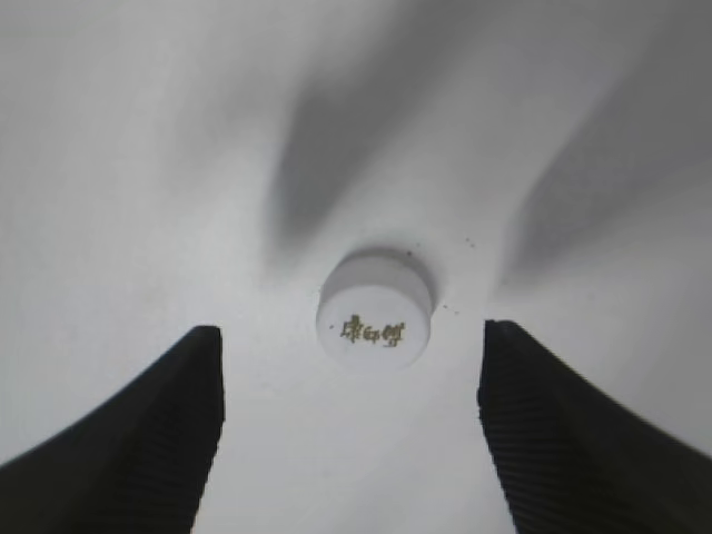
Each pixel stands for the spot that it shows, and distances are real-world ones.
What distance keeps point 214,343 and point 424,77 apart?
0.07 meters

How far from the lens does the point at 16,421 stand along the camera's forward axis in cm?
19.4

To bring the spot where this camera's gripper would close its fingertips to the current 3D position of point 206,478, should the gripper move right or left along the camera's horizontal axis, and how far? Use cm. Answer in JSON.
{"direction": "left", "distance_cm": 2.9}

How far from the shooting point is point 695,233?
0.14m

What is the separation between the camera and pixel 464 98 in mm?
127

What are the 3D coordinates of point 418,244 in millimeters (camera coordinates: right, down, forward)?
(16, -1, 147)

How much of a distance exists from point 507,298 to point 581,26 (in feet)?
0.23

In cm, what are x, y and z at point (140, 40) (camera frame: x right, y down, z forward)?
(-5.0, -4.8, 12.7)

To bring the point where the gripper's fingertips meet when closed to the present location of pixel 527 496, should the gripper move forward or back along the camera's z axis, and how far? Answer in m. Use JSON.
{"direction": "back", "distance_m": 0.026}

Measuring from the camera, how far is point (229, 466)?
0.19m

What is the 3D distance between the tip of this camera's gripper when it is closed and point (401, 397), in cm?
4.8

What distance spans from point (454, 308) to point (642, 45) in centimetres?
7.8

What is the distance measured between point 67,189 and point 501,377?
122 millimetres

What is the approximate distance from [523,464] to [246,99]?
9.9 centimetres

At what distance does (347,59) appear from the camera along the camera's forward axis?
12.5 cm

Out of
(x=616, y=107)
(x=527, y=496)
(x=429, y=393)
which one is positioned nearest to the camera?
(x=527, y=496)

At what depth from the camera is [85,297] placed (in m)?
0.17

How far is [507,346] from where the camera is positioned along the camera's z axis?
0.10 m

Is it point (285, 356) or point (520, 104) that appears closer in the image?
point (520, 104)

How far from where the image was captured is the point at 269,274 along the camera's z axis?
0.504 feet

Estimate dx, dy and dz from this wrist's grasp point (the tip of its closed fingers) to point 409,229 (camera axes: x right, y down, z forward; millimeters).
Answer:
(15, -30, 24)

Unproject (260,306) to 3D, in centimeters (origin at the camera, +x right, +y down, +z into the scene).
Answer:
(-2.9, 1.7, 15.9)

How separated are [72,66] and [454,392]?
0.437 feet

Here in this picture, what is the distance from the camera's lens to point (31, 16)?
0.13 metres

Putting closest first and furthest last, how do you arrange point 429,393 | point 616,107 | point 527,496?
1. point 527,496
2. point 616,107
3. point 429,393

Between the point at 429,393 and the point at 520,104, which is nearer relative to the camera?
the point at 520,104
